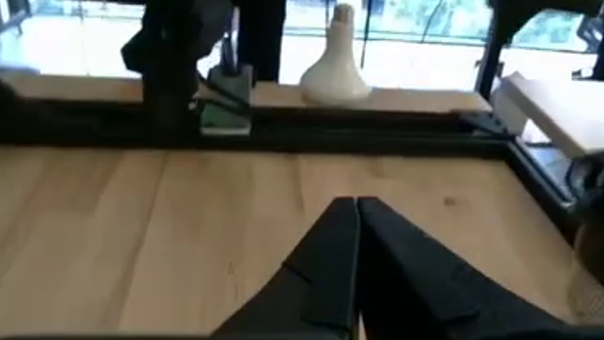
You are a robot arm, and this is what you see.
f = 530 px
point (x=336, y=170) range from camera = 54.2 cm
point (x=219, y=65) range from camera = 68.2 cm
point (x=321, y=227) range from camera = 9.0 cm
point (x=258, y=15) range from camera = 84.0 cm
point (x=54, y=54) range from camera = 279.5 cm
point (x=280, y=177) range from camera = 52.4 cm
